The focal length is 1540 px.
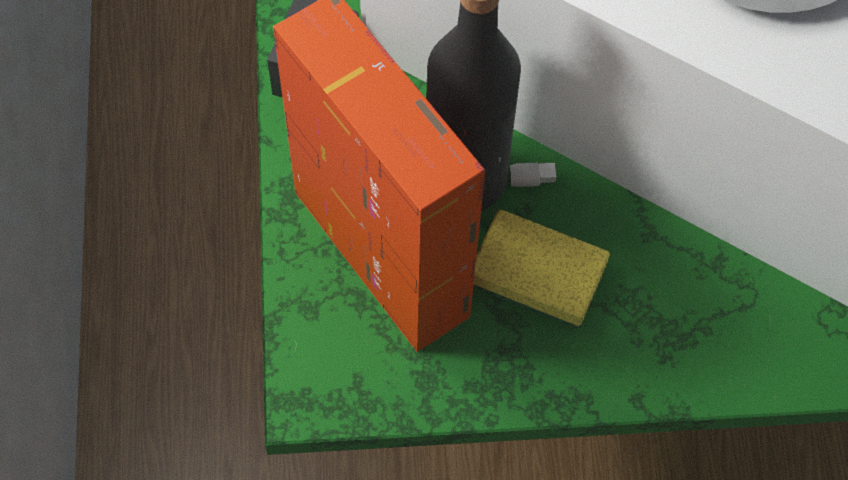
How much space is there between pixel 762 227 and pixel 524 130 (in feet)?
0.781

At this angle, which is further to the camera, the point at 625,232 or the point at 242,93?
the point at 242,93

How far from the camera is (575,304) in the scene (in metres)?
1.322

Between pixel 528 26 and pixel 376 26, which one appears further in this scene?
pixel 376 26

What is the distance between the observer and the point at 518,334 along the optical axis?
1340mm

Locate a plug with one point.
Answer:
(531, 174)

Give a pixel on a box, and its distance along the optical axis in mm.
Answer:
[380, 170], 1119 mm

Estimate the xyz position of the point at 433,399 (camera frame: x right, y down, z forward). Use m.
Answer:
(0.008, 0.136, 1.312)

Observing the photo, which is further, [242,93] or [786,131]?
[242,93]

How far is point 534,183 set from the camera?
139.1 centimetres

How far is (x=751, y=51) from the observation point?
3.934ft

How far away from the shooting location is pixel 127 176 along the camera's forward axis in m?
2.245

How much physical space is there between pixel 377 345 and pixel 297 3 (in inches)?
12.96

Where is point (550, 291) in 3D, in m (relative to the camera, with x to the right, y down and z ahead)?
(0.109, 0.045, 1.327)

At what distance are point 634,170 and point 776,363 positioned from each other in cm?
21.0

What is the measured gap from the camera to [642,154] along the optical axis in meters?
1.340

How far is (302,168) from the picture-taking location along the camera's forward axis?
1322 mm

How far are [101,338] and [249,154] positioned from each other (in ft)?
1.148

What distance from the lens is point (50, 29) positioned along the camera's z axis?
2.039m
